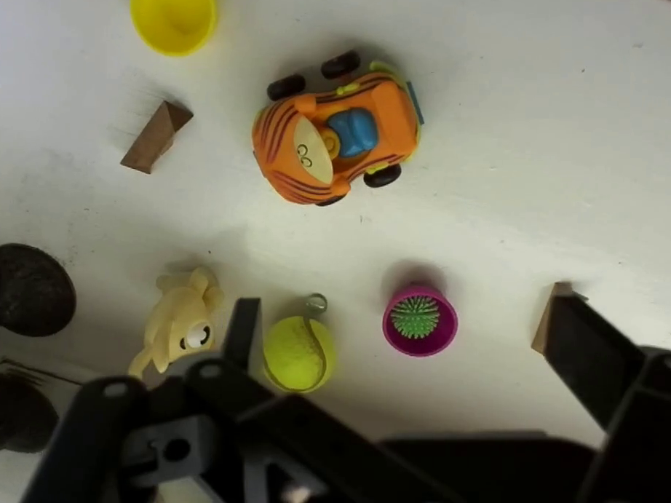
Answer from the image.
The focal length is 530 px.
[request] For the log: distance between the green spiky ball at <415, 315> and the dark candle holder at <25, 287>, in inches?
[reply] Roughly 14 in.
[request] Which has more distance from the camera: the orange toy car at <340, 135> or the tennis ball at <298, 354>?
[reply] The tennis ball is the farther one.
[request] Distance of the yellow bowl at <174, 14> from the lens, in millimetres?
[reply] I'd estimate 385 mm.
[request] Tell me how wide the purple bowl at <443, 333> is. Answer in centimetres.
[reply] Around 6 cm across.
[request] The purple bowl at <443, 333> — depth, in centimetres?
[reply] It's about 44 cm away.
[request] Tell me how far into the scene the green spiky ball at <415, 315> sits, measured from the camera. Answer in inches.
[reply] Somewhere near 17 in.
